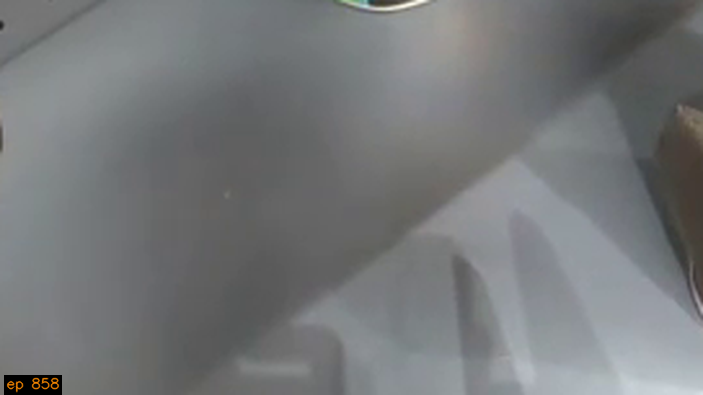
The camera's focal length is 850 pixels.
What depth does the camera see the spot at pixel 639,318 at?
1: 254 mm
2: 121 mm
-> 1
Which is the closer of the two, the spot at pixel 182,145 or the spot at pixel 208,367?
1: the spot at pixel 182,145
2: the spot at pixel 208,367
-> 2
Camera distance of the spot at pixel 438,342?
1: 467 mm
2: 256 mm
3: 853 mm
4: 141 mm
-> 2
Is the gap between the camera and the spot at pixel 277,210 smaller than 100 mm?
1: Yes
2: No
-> 2
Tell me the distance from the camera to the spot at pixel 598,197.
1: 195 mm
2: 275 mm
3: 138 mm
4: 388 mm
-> 2
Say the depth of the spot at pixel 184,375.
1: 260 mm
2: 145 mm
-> 1
